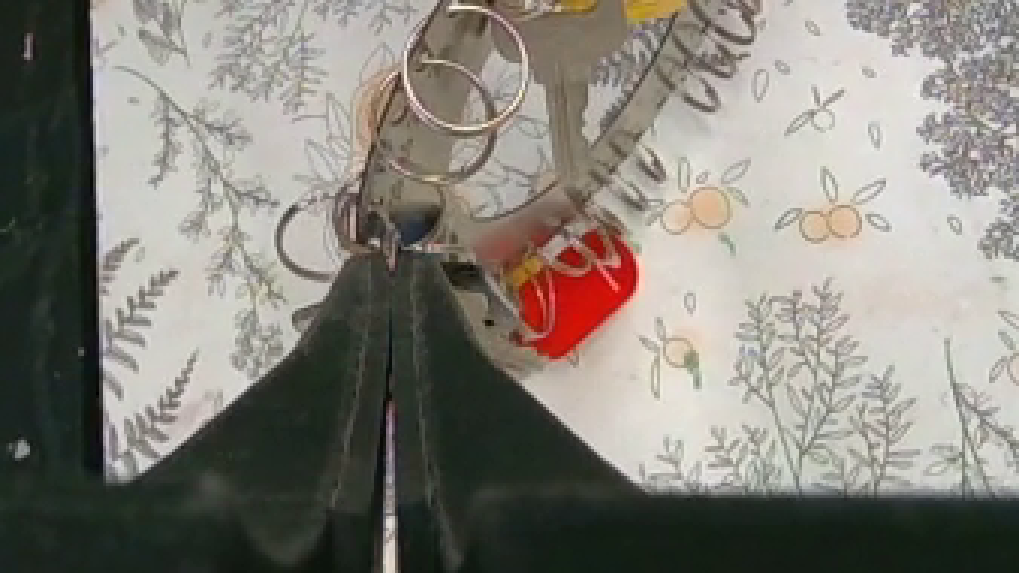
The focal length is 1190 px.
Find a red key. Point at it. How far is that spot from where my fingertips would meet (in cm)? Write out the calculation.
Where the fingertips would meet: pixel (394, 280), depth: about 14.9 cm
Red key: pixel (568, 303), depth: about 32.8 cm
Forward = object depth - fingertip depth = 32.8 - 14.9 = 17.9 cm
Right of the fingertips: about 4.6 cm
Down from the fingertips: about 2.9 cm
Distance = sqrt(forward^2 + right^2 + down^2) = sqrt(17.9^2 + 4.6^2 + 2.9^2) = 18.7 cm
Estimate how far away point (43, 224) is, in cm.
40.9
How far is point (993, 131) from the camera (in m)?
0.327
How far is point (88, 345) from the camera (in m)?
0.385
